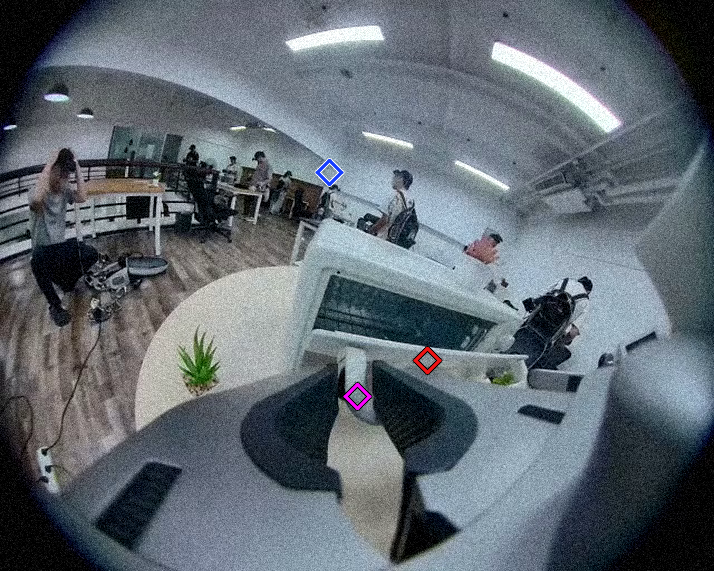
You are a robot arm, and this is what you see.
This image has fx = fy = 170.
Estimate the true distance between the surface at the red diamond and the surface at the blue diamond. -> That's roughly 5859 millimeters.
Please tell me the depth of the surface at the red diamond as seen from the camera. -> Depth: 139 millimeters.
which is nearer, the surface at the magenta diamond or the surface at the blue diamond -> The nearer one is the surface at the magenta diamond.
